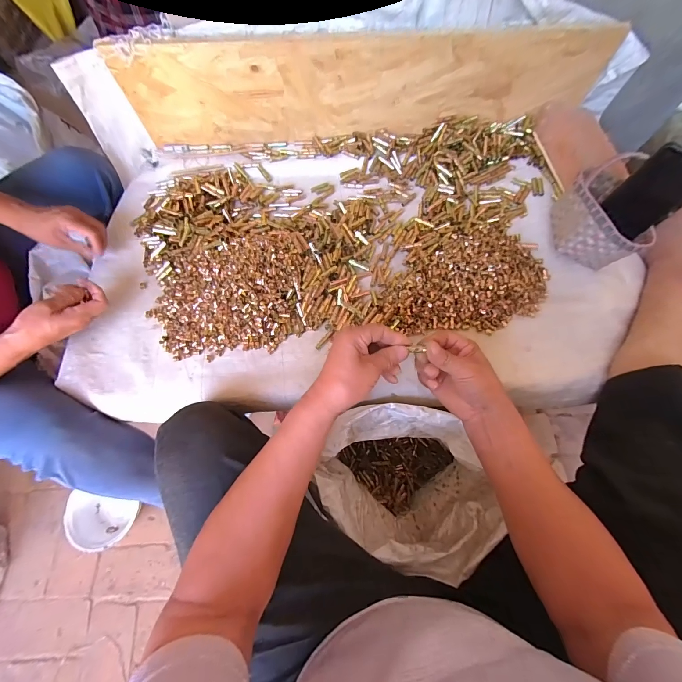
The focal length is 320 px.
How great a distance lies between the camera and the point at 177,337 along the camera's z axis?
0.532 metres

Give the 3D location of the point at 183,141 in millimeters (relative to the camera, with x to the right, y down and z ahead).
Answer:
(-346, -438, 700)

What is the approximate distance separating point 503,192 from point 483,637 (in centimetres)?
70.0

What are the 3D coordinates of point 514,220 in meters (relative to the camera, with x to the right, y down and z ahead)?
(0.337, -0.235, 0.621)

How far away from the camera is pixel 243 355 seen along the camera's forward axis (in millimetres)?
524

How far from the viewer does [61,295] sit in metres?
0.478

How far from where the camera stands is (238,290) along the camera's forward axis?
522mm

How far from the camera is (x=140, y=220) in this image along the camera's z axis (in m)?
0.635

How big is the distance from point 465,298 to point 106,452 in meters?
0.633

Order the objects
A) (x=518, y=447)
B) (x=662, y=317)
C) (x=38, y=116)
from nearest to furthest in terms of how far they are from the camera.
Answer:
1. (x=518, y=447)
2. (x=662, y=317)
3. (x=38, y=116)

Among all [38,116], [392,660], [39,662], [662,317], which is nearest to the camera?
[392,660]

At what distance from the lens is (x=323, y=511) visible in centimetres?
46.6

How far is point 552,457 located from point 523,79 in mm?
941

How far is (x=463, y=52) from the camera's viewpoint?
56.1cm

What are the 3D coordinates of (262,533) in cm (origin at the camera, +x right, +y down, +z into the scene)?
(-7.6, 18.6, 30.9)

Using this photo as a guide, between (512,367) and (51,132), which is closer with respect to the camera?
(512,367)

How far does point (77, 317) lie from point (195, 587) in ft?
1.434

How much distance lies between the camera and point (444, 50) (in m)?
0.559

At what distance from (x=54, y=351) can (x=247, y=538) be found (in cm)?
56.4

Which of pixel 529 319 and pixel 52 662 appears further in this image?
pixel 52 662

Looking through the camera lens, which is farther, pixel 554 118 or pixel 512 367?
pixel 554 118

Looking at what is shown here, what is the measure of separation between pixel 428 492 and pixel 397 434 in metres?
0.297

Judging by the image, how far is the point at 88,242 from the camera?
0.570m
